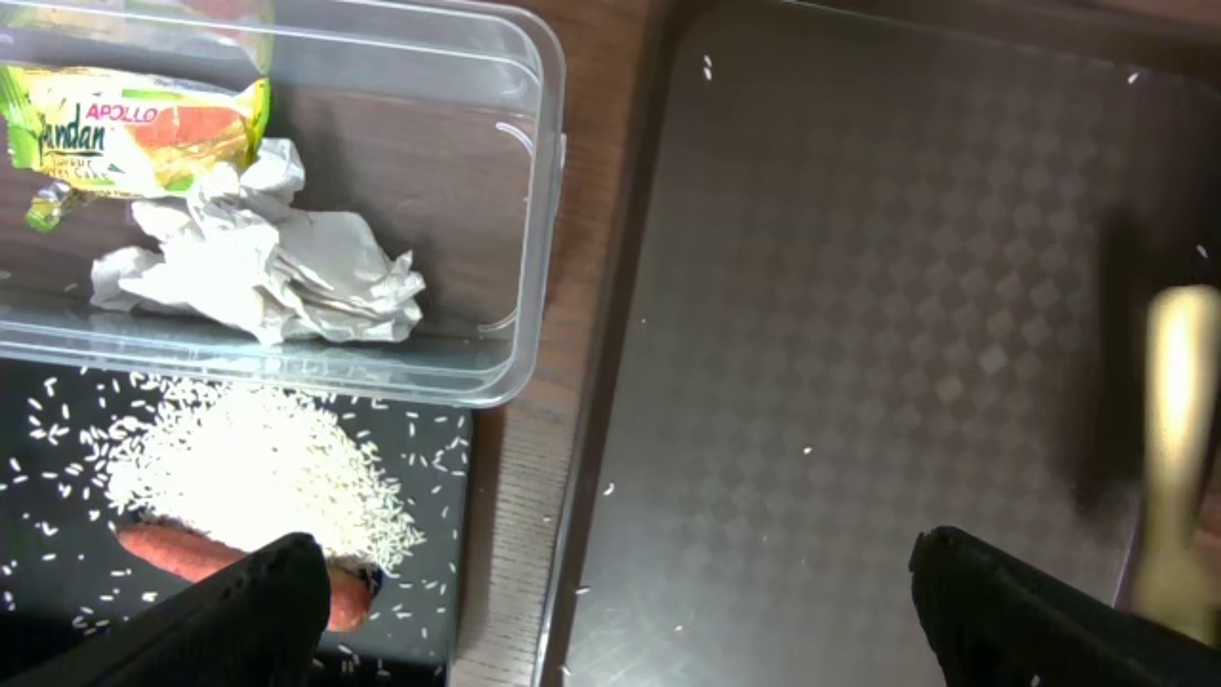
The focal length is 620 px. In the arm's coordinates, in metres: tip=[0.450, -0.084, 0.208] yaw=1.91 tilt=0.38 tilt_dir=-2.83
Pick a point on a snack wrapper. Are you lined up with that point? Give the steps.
Snack wrapper: pixel (121, 132)
Where the gripper would land: (607, 379)
Error right in the image ≈ -0.221 m
Error up in the image ≈ 0.113 m
Image right, in the arm's axes = (cos(yaw), sin(yaw)) = (cos(1.91), sin(1.91)) = (-0.333, 0.943)
Image up, in the arm's axes = (-sin(yaw), cos(yaw)) = (-0.943, -0.333)
Move = error right × image right + error up × image up = -0.221 × (-0.333, 0.943) + 0.113 × (-0.943, -0.333) = (-0.033, -0.246) m
Goal = tip + move = (0.450, -0.084) + (-0.033, -0.246) = (0.417, -0.330) m
Length of the move = √((-0.033)² + (-0.246)²) = 0.248 m
Lined up (within 0.02 m)? 0.248 ≥ 0.02, so no
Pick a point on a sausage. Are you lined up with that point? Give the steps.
Sausage: pixel (172, 550)
Where the gripper would land: (607, 379)
Error right in the image ≈ -0.219 m
Error up in the image ≈ -0.088 m
Image right, in the arm's axes = (cos(yaw), sin(yaw)) = (cos(1.91), sin(1.91)) = (-0.333, 0.943)
Image up, in the arm's axes = (-sin(yaw), cos(yaw)) = (-0.943, -0.333)
Move = error right × image right + error up × image up = -0.219 × (-0.333, 0.943) + (-0.088) × (-0.943, -0.333) = (0.156, -0.177) m
Goal = tip + move = (0.450, -0.084) + (0.156, -0.177) = (0.606, -0.261) m
Length of the move = √(0.156² + (-0.177)²) = 0.236 m
Lined up (within 0.02 m)? 0.236 ≥ 0.02, so no
